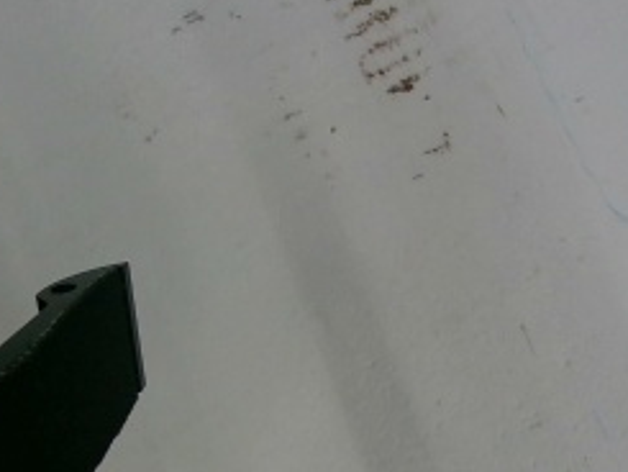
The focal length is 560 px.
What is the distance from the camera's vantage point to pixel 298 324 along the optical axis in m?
0.250

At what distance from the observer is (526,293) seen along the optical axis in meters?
0.253

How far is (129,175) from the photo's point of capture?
256 millimetres

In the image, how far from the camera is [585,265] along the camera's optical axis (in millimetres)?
254

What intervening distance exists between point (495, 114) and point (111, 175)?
0.180 meters

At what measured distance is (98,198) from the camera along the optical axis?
0.255 meters

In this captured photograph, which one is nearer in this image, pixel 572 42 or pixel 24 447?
pixel 24 447

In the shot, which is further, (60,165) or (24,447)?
(60,165)

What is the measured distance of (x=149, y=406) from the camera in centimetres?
24.5

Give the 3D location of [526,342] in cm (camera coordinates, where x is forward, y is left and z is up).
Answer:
(25.0, -9.8, -4.9)

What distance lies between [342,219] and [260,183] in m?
0.041

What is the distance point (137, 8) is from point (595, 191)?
231mm

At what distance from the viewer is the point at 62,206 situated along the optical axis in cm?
25.4

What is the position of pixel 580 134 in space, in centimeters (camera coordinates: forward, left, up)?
(26.1, -12.7, 4.8)

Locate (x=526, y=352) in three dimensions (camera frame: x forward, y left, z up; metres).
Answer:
(0.250, -0.098, -0.054)

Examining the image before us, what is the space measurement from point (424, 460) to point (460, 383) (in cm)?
3.8

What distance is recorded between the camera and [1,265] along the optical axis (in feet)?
0.825

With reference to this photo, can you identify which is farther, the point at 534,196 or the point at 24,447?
the point at 534,196

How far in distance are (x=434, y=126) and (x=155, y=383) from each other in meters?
0.172

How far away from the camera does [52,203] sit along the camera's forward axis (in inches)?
10.01

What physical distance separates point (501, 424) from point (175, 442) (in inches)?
5.71
